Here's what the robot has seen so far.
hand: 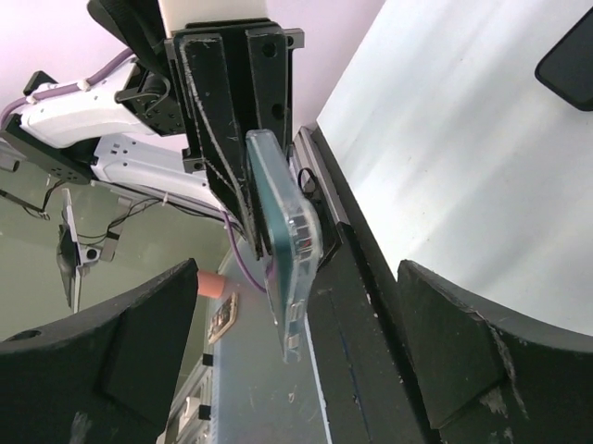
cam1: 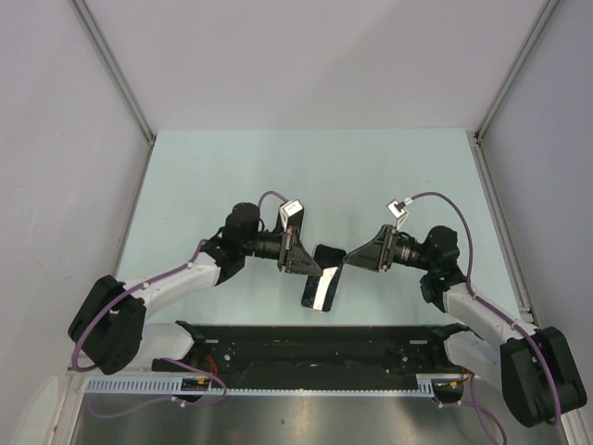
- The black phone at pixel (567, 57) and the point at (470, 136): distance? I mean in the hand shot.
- About 0.099 metres apart.
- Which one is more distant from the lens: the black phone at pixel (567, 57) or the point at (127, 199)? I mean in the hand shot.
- It would be the point at (127, 199).
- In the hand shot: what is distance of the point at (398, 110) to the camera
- The point at (398, 110) sits about 0.499 metres away.
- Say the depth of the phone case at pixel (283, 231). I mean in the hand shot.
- I'd estimate 0.143 metres.
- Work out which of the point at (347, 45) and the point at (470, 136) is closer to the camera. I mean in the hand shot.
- It's the point at (470, 136).
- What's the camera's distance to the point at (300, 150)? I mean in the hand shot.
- It's 0.782 metres away.
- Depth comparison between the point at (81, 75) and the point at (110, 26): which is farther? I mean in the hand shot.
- Looks like the point at (81, 75).
